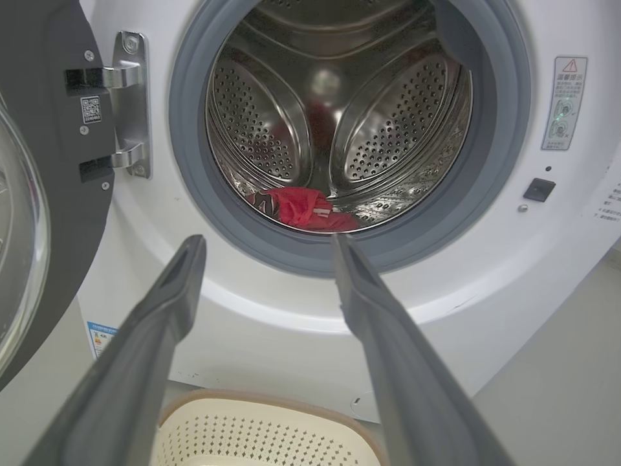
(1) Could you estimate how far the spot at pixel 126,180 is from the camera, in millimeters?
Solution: 335 mm
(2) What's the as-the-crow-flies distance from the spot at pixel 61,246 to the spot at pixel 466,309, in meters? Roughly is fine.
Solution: 0.44 m
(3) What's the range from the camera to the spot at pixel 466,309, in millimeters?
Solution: 405 mm
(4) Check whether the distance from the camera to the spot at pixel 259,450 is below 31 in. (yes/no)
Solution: Yes
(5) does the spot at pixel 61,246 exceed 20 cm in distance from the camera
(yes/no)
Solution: Yes
